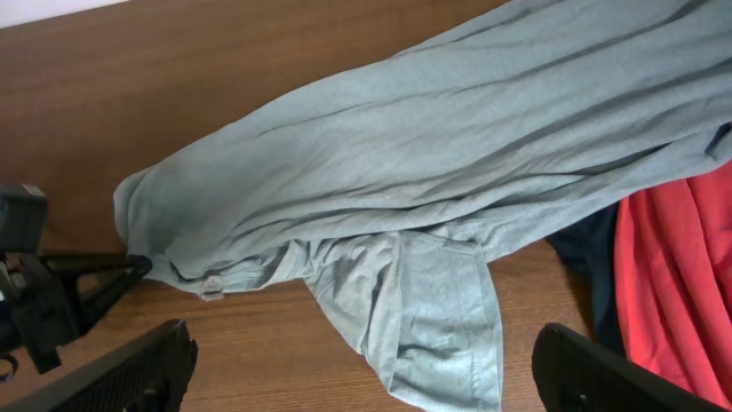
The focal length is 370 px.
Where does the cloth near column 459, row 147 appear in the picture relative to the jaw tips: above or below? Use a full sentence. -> In the picture, the cloth near column 459, row 147 is above the jaw tips.
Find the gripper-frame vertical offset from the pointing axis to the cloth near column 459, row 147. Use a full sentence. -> The up/down offset of the cloth near column 459, row 147 from the tool axis, in the end effector's frame, is 28 mm down.
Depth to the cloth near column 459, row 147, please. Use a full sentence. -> The distance from the camera to the cloth near column 459, row 147 is 361 mm.
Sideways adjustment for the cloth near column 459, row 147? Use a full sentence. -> The arm's lateral step to align the jaws with the cloth near column 459, row 147 is 92 mm right.
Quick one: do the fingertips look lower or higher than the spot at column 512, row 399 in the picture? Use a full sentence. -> In the picture, the fingertips appear higher than the spot at column 512, row 399.
